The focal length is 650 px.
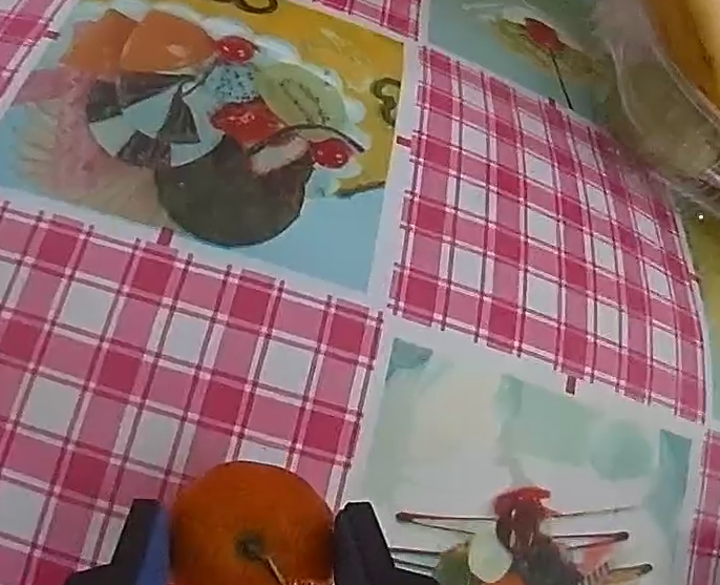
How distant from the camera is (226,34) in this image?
0.673 feet

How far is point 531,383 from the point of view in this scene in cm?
18.4

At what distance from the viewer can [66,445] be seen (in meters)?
0.136

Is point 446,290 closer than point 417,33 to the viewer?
Yes

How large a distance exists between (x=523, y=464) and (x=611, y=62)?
171 millimetres

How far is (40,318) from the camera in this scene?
14.5cm

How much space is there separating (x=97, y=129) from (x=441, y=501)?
0.141 m

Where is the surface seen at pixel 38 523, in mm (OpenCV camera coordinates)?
(-72, 52, 126)

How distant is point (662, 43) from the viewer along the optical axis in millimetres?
209

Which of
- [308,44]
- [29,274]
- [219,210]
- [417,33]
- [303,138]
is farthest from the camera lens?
[417,33]

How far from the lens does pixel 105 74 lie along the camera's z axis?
181 mm

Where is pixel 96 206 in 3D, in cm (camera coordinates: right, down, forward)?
(-7.0, -2.4, 16.2)

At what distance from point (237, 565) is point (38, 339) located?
7.5 cm

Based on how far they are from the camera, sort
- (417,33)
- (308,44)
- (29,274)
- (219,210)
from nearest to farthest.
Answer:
(29,274) → (219,210) → (308,44) → (417,33)

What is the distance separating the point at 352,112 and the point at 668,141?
5.00 inches

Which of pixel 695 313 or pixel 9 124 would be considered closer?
pixel 9 124

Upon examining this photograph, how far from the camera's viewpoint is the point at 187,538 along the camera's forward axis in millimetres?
116

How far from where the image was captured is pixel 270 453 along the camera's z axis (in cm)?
15.2

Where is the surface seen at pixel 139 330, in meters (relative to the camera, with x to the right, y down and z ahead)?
(-0.054, 0.009, 0.153)

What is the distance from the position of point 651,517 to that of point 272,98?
17.9 cm

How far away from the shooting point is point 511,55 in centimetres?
26.3

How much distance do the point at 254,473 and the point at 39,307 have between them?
0.071m

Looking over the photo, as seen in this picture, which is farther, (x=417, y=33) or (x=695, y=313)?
(x=417, y=33)
